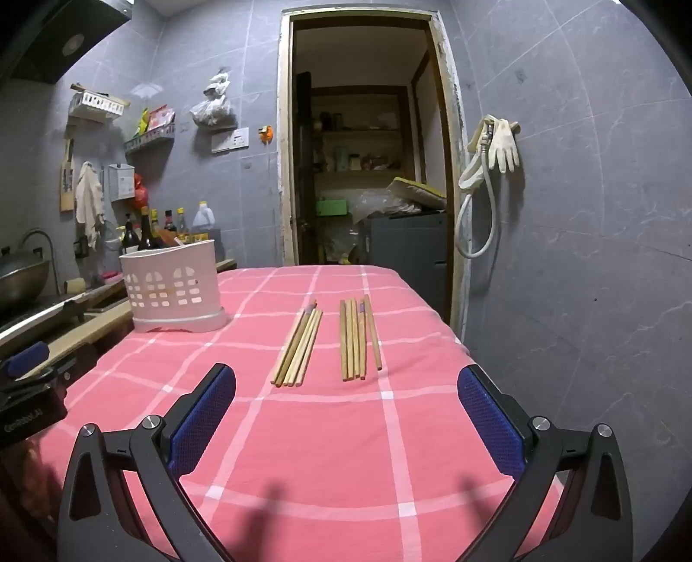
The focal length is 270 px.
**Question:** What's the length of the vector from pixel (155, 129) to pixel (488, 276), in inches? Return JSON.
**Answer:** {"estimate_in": 62.2}

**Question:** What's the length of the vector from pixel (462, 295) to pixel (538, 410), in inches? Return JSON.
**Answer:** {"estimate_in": 23.2}

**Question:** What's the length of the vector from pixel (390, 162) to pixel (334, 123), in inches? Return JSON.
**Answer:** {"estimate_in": 24.3}

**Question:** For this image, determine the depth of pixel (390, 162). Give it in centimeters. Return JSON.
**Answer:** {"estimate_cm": 212.5}

